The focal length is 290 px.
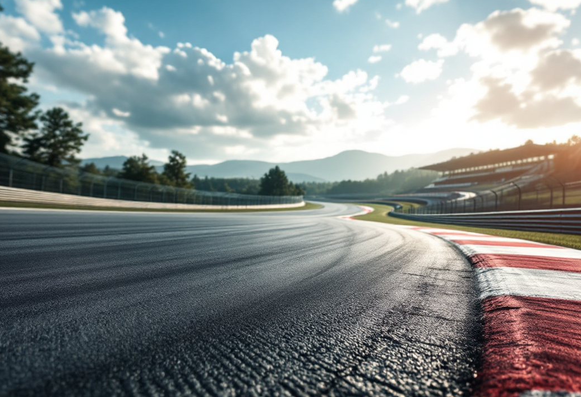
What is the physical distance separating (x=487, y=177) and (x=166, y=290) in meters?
74.7

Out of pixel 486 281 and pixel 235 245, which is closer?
pixel 486 281

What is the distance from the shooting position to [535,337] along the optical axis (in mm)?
1474

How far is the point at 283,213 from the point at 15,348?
27.6 m

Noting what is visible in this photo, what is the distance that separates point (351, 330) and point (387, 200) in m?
69.6

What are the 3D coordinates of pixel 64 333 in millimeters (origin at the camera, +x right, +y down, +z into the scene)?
(-1131, 677, 1418)

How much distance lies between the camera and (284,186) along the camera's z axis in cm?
7209

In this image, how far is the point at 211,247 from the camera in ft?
14.8

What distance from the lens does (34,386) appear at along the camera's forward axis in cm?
96

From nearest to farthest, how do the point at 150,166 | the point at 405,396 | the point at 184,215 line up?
the point at 405,396, the point at 184,215, the point at 150,166

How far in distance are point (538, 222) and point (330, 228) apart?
826 centimetres

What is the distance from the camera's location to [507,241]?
6.47 meters

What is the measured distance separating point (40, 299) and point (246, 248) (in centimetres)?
287

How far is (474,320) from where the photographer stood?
187cm

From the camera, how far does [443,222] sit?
2014 cm

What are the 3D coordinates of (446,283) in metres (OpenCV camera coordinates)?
(1.52, 0.83, 2.85)

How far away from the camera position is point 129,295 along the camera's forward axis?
210 cm

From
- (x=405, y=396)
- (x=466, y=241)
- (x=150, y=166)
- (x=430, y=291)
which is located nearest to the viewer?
(x=405, y=396)

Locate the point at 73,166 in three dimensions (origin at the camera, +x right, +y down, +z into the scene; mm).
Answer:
(-28162, -4139, 37732)

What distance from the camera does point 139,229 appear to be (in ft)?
22.3

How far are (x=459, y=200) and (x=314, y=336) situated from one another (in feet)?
84.6

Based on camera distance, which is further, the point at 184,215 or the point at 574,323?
the point at 184,215

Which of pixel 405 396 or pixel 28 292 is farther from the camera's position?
pixel 28 292
